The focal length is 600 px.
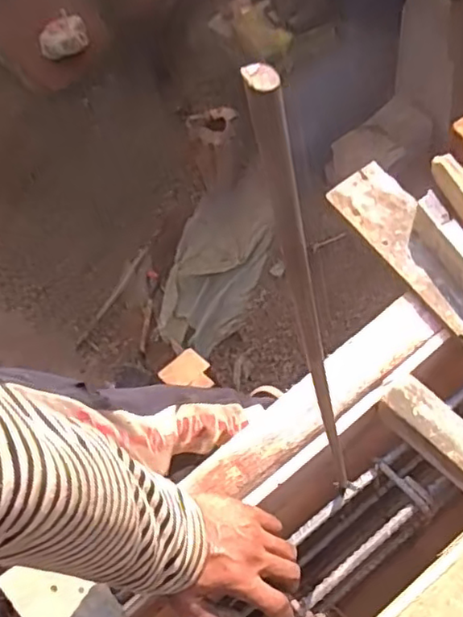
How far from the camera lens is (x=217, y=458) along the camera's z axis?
0.571m

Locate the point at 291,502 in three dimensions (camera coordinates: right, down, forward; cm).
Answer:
(5.7, 19.0, 56.7)

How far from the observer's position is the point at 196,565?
1.603 ft

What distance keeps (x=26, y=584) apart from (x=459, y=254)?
0.504 meters

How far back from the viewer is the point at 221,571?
489mm

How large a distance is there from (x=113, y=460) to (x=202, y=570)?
0.522 feet

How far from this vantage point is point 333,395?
0.574m

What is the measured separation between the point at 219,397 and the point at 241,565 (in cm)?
40.3

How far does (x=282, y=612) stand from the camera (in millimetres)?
480

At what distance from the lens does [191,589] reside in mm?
492

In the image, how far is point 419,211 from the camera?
0.621 meters

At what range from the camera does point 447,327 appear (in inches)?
23.11

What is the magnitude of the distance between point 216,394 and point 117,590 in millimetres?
392

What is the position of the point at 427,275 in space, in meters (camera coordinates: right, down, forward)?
(0.201, -0.033, 0.611)

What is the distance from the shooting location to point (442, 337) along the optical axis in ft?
1.931

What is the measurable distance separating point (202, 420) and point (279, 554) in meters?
0.322

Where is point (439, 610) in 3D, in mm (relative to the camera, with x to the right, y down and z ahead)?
(179, 263, 461)
